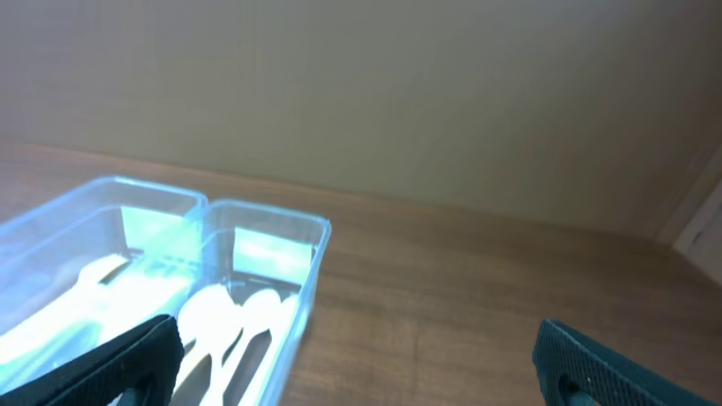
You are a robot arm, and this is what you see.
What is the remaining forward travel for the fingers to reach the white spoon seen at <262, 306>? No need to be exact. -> about 24 cm
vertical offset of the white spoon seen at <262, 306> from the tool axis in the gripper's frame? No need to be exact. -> 20 cm down
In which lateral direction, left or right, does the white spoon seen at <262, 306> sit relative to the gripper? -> left
